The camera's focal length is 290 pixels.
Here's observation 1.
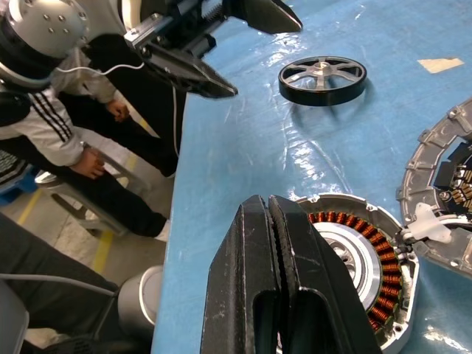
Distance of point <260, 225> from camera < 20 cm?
Yes
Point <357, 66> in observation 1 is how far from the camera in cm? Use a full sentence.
Measured from the camera, point <357, 66> in observation 1 is 28.5 cm away.
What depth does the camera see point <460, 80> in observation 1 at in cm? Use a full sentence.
The range from the camera to point <460, 80> in observation 1 is 23.6 cm.
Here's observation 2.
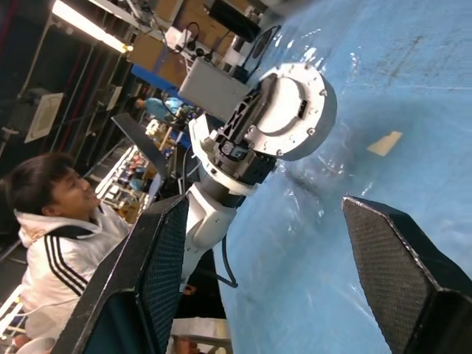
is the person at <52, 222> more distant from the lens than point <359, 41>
Yes
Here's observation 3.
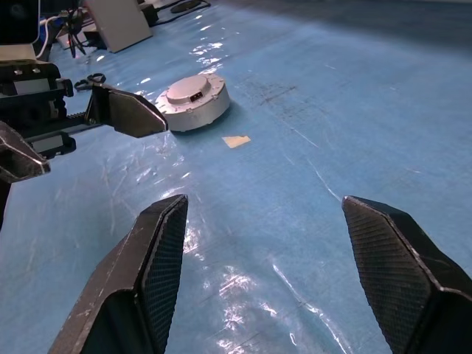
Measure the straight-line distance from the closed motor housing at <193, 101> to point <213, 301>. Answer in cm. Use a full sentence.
The distance from the closed motor housing at <193, 101> to point <213, 301> is 23.5 cm.
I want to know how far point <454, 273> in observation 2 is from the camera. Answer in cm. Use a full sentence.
The z-distance from the camera to point <454, 273> in observation 2 is 6.2 cm.
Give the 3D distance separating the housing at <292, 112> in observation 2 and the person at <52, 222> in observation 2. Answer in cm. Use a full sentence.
The housing at <292, 112> in observation 2 and the person at <52, 222> in observation 2 sit about 90.6 cm from each other.
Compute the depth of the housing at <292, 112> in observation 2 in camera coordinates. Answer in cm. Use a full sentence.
The camera is separated from the housing at <292, 112> in observation 2 by 22.8 cm.
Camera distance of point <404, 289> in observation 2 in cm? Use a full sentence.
The image puts point <404, 289> in observation 2 at a depth of 6.8 cm.
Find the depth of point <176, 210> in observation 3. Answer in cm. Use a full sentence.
Looking through the camera, point <176, 210> in observation 3 is about 8.8 cm away.
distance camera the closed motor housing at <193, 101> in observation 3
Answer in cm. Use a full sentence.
Seen from the camera, the closed motor housing at <193, 101> in observation 3 lies at a depth of 34.7 cm.
